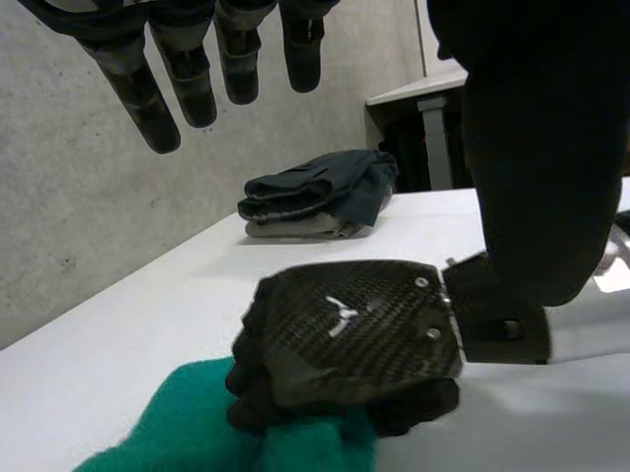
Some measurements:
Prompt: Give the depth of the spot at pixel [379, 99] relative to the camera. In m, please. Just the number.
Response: 1.733

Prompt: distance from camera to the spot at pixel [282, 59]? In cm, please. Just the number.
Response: 119.1

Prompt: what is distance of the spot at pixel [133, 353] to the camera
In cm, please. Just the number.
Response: 46.1

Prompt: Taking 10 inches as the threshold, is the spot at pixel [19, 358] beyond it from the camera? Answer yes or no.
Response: Yes.

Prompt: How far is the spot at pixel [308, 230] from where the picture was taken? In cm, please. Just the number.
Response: 64.4

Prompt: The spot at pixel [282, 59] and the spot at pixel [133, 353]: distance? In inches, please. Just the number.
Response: 39.9

